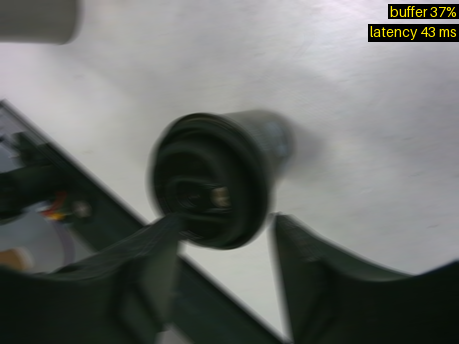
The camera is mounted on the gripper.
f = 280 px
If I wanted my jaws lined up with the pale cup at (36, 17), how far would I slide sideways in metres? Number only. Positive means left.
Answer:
0.199
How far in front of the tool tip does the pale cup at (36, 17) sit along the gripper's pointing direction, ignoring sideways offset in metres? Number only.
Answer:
0.231
